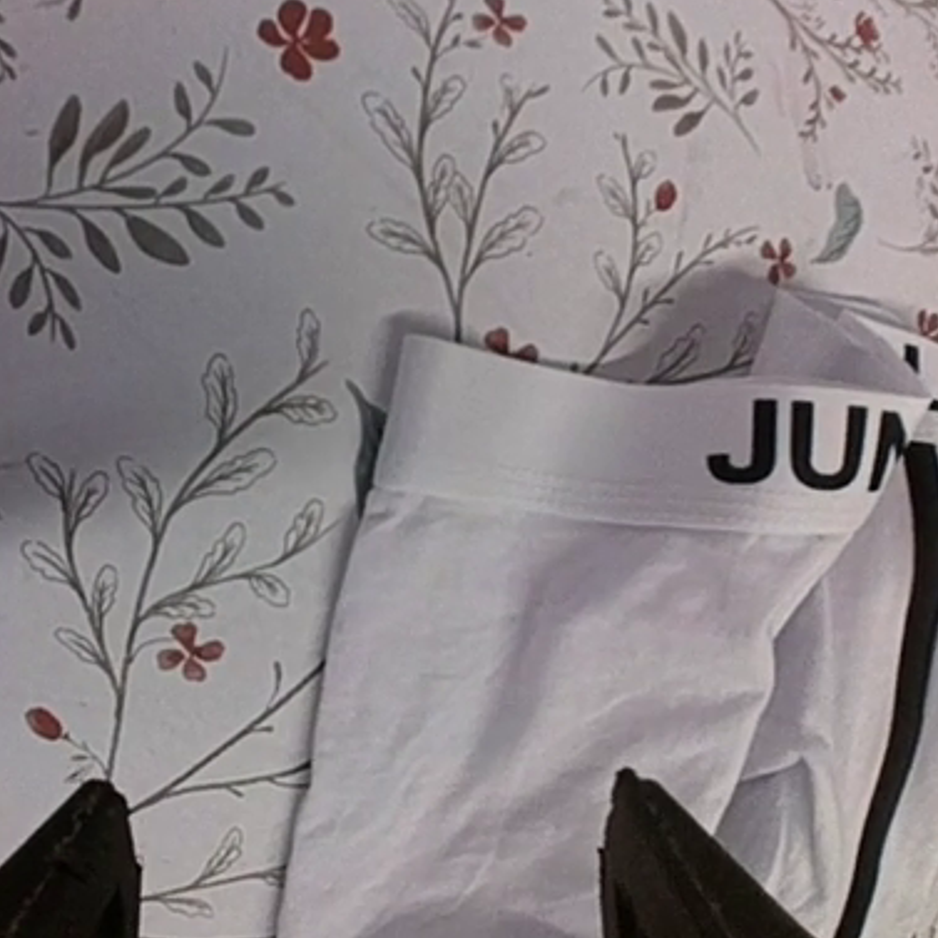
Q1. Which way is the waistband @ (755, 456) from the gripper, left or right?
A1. Pretty sure it's right.

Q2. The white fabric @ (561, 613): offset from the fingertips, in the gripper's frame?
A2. It's 4.0 centimetres to the right, 3.0 centimetres down and 7.5 centimetres forward.

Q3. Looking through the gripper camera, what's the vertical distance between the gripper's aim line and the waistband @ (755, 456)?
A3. That's 0.9 centimetres up, gripper frame.

